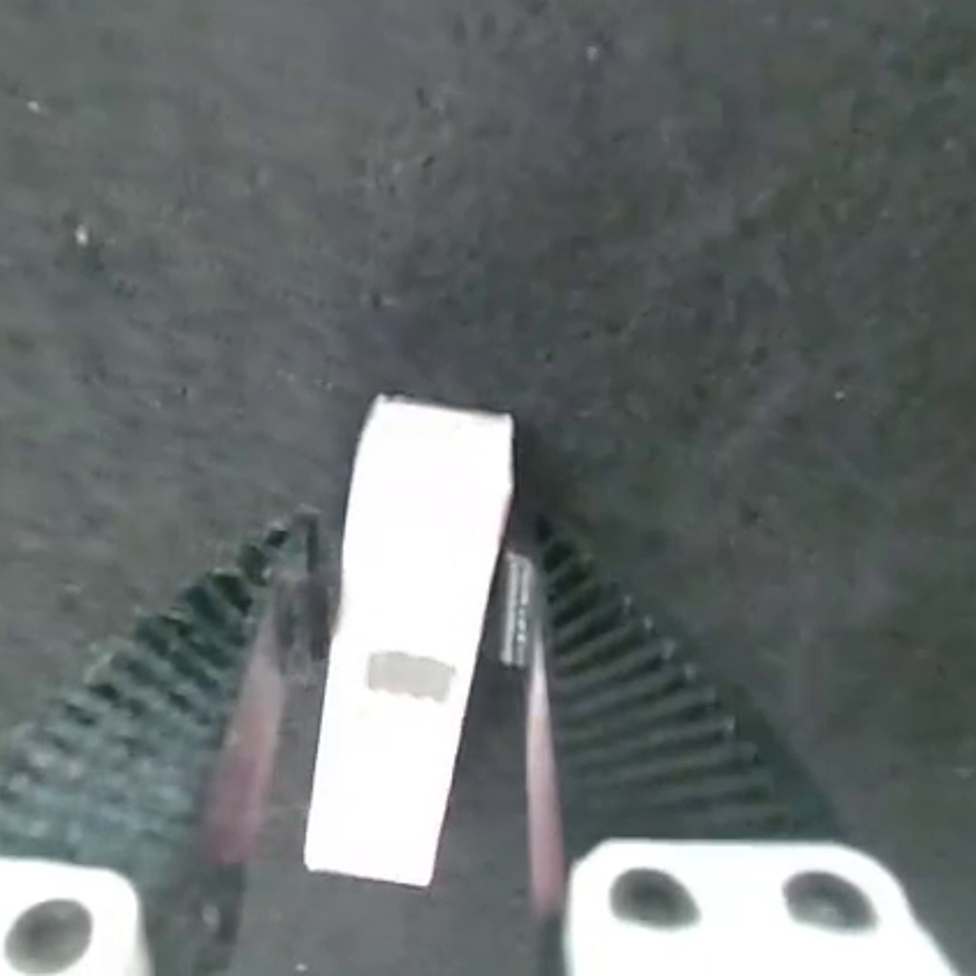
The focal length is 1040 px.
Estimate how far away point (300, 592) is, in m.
0.12
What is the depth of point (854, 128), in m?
0.10
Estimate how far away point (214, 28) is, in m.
0.10
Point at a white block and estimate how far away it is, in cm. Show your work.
Pixel: (411, 641)
Edge pixels: (335, 630), (477, 654)
Size in the image = √((477 − 335)² + (654 − 630)²) = 144 px
Real size ≈ 1.7 cm
Depth = focal length × real size / size in the image = 1040 × 1.7 / 144 = 12.3 cm
